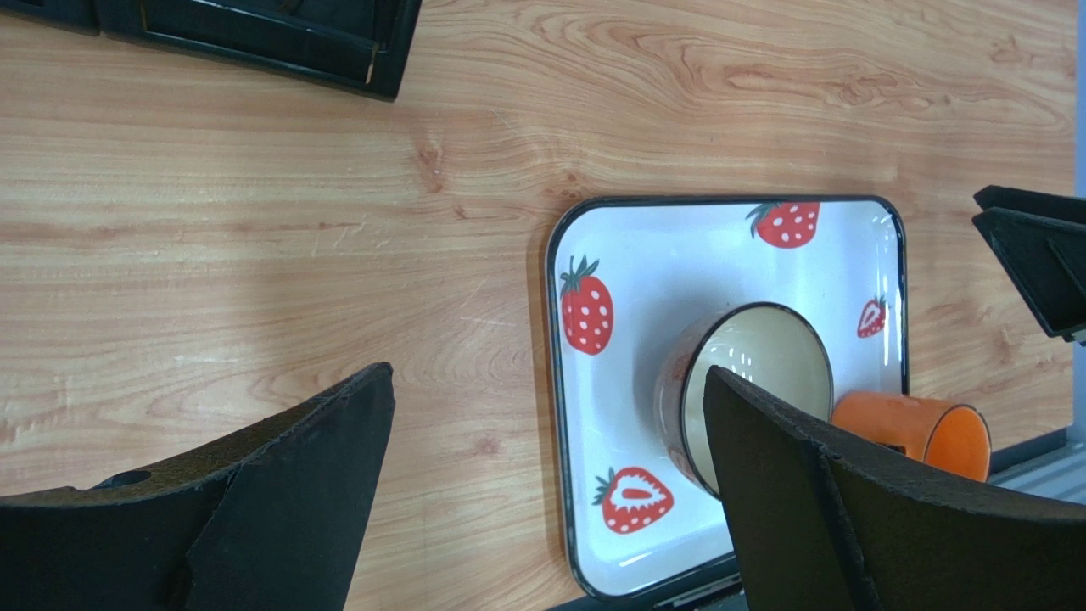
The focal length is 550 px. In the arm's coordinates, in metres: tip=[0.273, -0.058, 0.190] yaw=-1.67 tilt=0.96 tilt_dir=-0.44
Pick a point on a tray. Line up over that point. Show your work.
Tray: at (714, 243)
Spot straight below the gripper: (411, 345)
Error right in the picture ≈ 0.219 m
Error up in the picture ≈ 0.072 m
Picture right, in the arm's axes = (cos(yaw), sin(yaw)) = (cos(-1.67), sin(-1.67)) = (-0.099, -0.995)
Picture up, in the arm's axes = (-sin(yaw), cos(yaw)) = (0.995, -0.099)
Move = error right × picture right + error up × picture up = 0.219 × (-0.099, -0.995) + 0.072 × (0.995, -0.099) = (0.050, -0.225) m
Goal = tip + move = (0.273, -0.058) + (0.050, -0.225) = (0.323, -0.283) m
Distance to move = √(0.050² + (-0.225)²) = 0.230 m
Lined up already (within 0.02 m)? 0.230 ≥ 0.02, so no
